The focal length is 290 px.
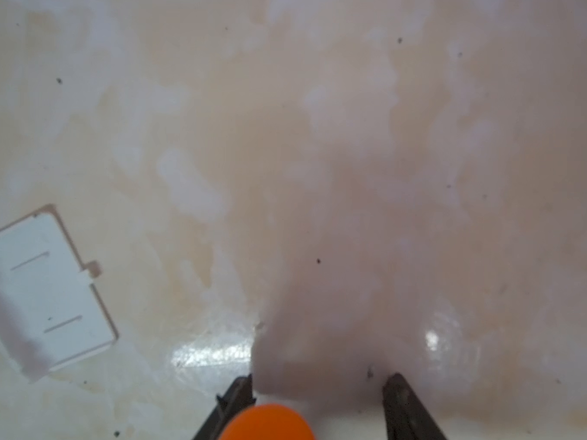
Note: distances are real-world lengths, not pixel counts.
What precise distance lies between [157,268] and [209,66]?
0.063 m

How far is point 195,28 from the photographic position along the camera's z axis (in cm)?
8.7

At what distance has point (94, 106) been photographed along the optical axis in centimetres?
9.6

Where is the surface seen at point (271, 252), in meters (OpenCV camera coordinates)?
(-0.007, 0.010, 0.093)

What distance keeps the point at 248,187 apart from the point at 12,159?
0.263 ft

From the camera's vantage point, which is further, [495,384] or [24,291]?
[24,291]

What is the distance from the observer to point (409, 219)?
0.276ft

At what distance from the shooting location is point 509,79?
0.074 meters

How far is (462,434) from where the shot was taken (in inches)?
3.59

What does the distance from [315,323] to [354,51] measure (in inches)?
3.05

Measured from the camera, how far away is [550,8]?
0.231ft

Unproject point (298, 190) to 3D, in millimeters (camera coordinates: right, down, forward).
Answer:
(2, -8, 89)

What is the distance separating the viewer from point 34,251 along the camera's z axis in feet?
0.343

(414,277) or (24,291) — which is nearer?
(414,277)

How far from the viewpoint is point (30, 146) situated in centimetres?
10.2

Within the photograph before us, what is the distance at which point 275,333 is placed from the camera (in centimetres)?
9.7

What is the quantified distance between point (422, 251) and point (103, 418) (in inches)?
5.17

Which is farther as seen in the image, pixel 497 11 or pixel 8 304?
pixel 8 304

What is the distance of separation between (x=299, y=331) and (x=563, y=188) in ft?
0.288

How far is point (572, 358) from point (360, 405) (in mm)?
68

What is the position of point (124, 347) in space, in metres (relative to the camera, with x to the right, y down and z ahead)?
(-0.060, 0.043, 0.108)
